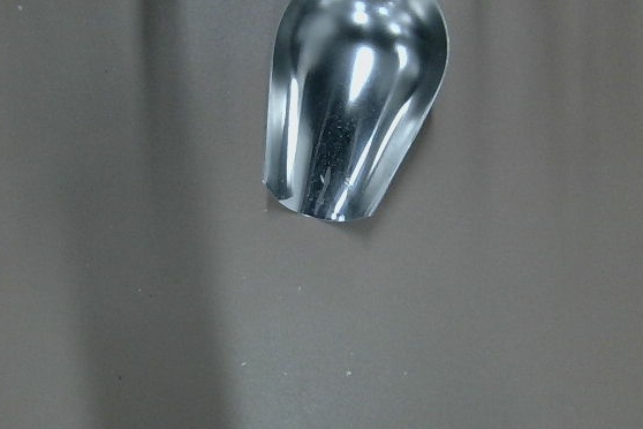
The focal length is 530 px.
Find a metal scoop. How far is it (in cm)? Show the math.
Location: (362, 38)
Edge pixels: (272, 70), (437, 90)
Apparent size = sqrt((437 - 272)^2 + (90 - 70)^2) = 166 px
Physical size ≈ 9.3 cm
Distance from the camera = focal length * physical size / apparent size = 530 * 9.3 / 166 = 29.7 cm
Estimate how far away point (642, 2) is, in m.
0.33
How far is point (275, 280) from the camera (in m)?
0.34
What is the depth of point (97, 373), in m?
0.34
